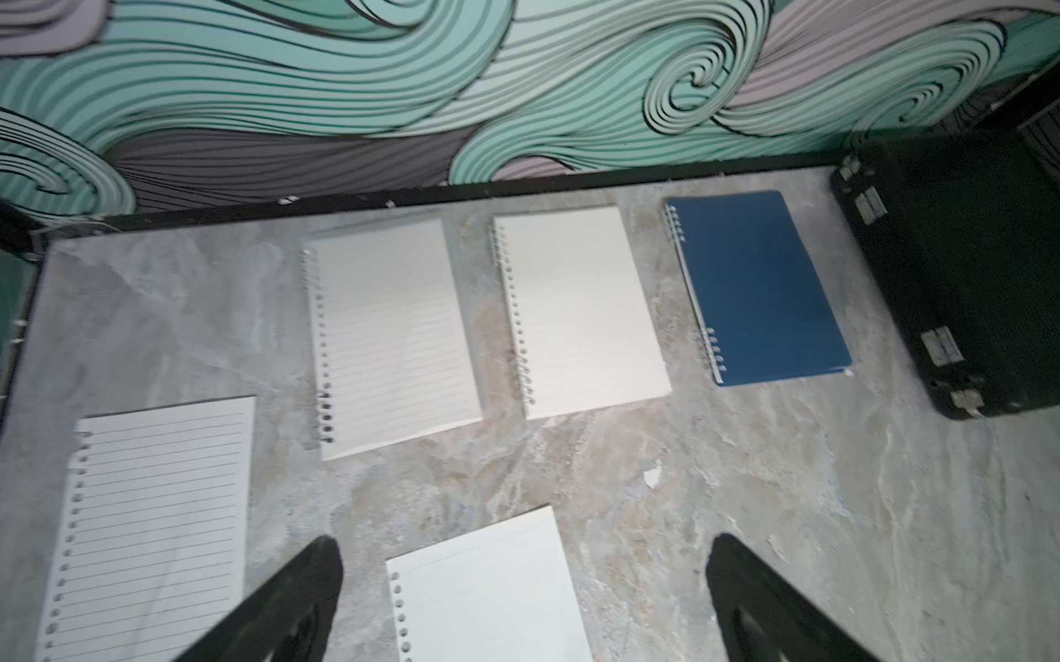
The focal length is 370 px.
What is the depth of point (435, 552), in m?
0.313
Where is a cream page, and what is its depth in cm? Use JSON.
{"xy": [487, 596], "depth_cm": 30.5}
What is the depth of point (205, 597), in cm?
29.6
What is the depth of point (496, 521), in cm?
32.2
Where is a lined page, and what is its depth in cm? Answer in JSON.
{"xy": [155, 516], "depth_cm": 31.2}
